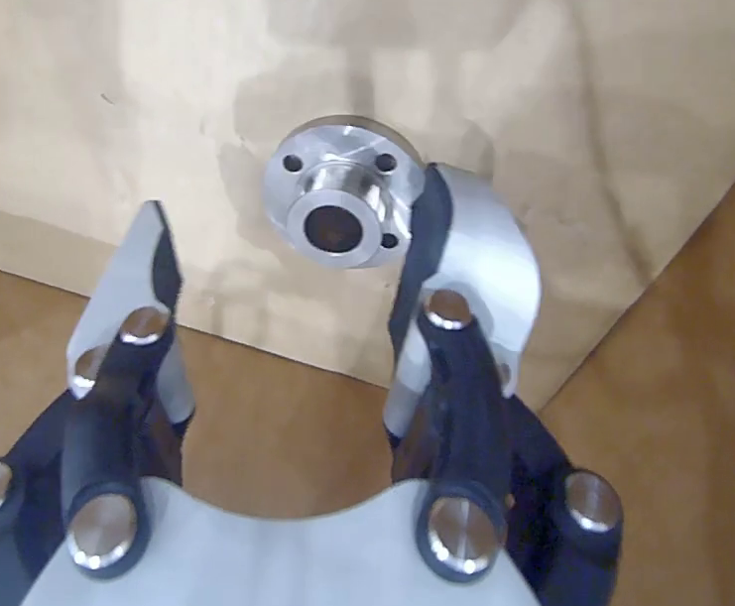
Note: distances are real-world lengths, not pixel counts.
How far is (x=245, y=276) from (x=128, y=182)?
59 millimetres

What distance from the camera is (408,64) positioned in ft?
0.418

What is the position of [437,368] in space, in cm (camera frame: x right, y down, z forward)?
(1.1, 1.1, 8.6)

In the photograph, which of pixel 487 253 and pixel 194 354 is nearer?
pixel 487 253

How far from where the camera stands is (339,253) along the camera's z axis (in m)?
0.157

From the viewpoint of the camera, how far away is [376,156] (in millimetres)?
142

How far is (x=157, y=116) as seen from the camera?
14.6 centimetres

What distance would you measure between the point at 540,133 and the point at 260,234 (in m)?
0.103

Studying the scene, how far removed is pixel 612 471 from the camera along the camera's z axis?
7.25 inches

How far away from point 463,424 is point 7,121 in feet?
0.615

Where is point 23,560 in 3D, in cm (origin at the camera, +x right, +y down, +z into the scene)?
(-4.9, 3.7, 6.7)

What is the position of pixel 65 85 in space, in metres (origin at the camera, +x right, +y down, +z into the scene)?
(-0.105, -0.073, 0.140)

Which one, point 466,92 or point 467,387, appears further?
point 466,92

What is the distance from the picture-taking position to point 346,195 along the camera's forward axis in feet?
0.462

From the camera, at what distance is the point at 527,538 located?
8.3cm

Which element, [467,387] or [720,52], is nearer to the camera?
[467,387]

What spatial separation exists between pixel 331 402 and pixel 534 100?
0.493 feet

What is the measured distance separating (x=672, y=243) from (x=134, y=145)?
0.607 ft

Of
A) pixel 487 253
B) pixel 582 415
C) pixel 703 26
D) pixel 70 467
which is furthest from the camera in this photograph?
pixel 582 415

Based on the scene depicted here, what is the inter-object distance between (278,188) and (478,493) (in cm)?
11.0

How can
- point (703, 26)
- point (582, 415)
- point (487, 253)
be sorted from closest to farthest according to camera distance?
point (487, 253)
point (703, 26)
point (582, 415)

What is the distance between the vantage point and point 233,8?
0.119m

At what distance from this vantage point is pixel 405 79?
0.429 feet
